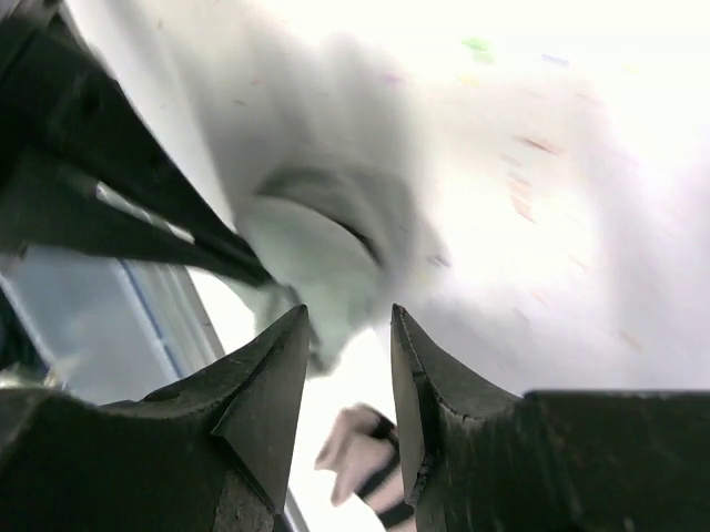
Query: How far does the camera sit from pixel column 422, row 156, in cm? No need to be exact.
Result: It's 14 cm away.
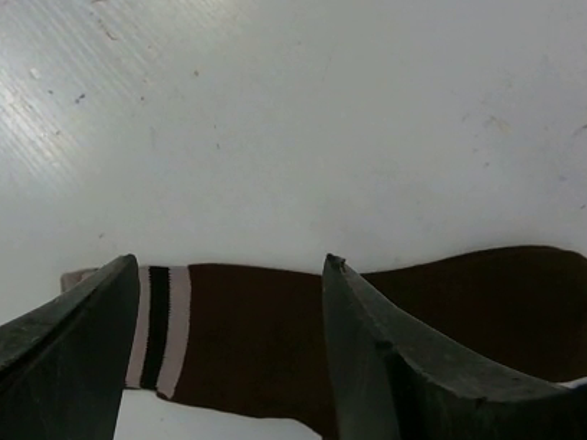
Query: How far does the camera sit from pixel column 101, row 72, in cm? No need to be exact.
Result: It's 29 cm away.
